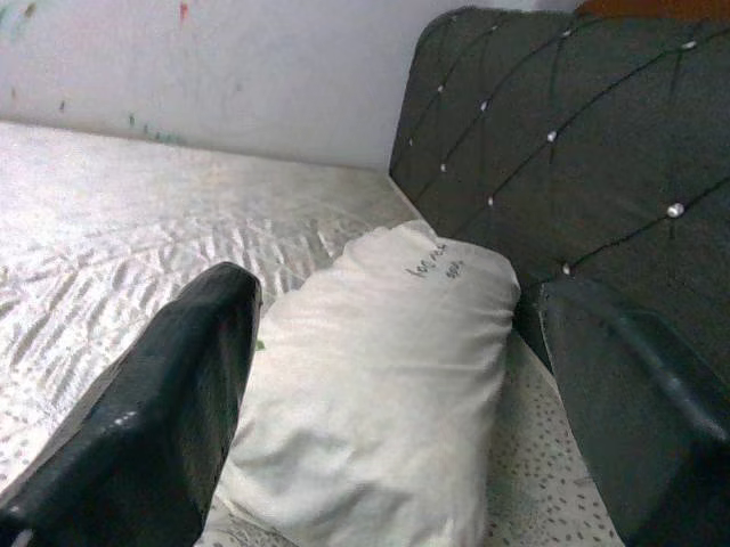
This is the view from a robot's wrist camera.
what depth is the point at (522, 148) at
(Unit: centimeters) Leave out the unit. 90.2
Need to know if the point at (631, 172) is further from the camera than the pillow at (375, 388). Yes.
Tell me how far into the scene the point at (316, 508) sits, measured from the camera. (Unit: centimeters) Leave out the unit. 42.9
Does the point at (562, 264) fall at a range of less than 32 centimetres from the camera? No.
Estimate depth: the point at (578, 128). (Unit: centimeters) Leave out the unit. 76.4
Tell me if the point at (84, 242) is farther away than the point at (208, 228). No.
